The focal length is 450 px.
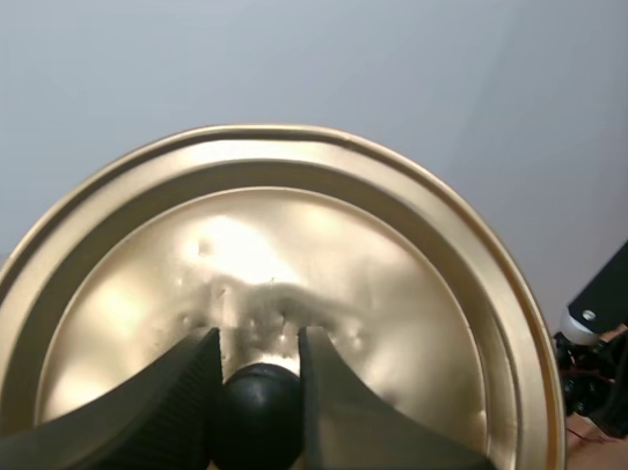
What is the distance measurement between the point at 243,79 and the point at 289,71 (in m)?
0.05

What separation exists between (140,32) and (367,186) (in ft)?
1.10

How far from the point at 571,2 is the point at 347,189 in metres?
0.56

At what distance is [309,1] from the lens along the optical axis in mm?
436

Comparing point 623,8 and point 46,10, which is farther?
point 623,8

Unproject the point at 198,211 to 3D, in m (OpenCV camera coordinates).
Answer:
(-0.040, -0.008, 0.155)

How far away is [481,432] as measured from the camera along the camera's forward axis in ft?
0.46

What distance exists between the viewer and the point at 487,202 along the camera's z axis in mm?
586

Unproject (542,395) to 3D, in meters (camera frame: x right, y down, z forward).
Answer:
(0.067, 0.047, 0.132)

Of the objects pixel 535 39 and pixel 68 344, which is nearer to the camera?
pixel 68 344

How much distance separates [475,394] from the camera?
0.14 metres

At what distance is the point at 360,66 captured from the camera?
0.47m

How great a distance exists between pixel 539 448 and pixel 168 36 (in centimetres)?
40.9

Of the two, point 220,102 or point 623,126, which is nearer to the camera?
point 220,102

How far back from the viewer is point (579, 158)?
2.040ft

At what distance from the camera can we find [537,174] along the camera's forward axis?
60.2 centimetres

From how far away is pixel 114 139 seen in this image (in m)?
0.41

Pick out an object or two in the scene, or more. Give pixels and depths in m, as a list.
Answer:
- lid (393, 305): 0.149 m
